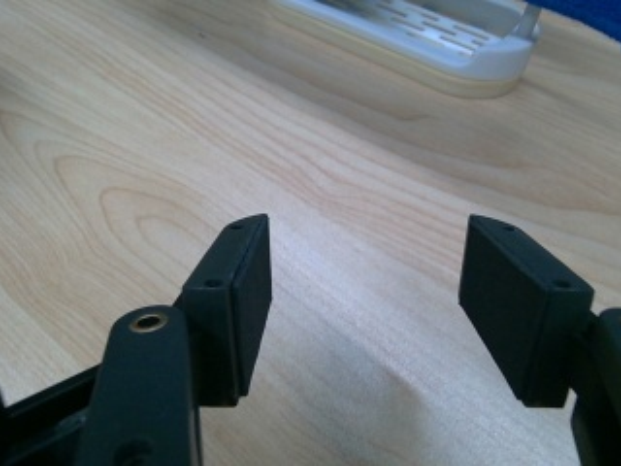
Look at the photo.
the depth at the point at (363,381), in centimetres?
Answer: It's about 12.4cm away.
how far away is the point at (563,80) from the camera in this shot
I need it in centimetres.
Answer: About 22.9cm.
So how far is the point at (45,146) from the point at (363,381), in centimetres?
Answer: The distance is about 16.0cm.
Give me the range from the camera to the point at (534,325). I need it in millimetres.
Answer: Approximately 73mm.
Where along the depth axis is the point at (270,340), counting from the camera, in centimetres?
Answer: The camera is 13.1cm from the point at (270,340).
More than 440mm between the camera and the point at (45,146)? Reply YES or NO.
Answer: NO
